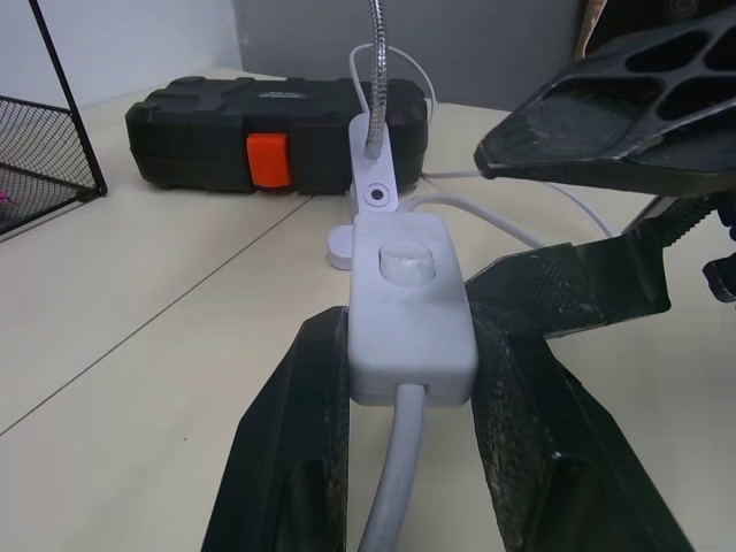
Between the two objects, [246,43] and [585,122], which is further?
[246,43]

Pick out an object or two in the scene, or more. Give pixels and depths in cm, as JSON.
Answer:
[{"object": "small white switch", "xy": [412, 306], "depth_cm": 8.6}]

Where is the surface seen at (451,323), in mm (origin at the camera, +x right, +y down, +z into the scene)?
(15, 8, 84)

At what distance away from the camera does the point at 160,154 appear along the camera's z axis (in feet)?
1.169

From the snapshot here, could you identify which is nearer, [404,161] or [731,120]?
[731,120]

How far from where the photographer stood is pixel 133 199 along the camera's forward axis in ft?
1.215

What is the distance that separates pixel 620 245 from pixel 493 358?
0.087m

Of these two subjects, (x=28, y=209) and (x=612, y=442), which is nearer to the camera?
(x=612, y=442)

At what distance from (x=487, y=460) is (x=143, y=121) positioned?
36.3cm

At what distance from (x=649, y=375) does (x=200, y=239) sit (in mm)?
284

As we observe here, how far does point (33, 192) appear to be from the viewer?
0.376 metres

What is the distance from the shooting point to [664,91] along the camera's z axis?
6.5cm

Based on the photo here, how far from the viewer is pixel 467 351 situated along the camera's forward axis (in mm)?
80

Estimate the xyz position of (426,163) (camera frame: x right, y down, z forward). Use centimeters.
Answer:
(5.4, -10.5, 41.7)

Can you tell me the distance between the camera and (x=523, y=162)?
2.73 inches

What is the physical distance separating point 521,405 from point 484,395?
0.013 metres

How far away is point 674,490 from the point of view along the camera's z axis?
171 millimetres

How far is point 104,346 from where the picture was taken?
0.236m
